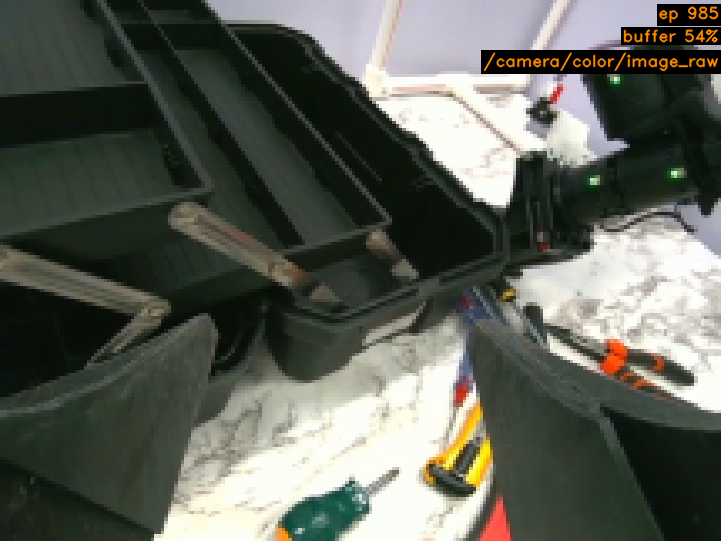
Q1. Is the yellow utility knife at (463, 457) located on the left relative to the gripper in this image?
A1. Nope

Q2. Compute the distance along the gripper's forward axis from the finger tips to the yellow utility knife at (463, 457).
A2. Around 24 millimeters

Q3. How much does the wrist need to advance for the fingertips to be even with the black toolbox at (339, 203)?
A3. Around 155 millimeters

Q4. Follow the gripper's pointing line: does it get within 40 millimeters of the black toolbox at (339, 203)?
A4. Nope

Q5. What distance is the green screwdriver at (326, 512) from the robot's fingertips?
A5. Around 174 millimeters

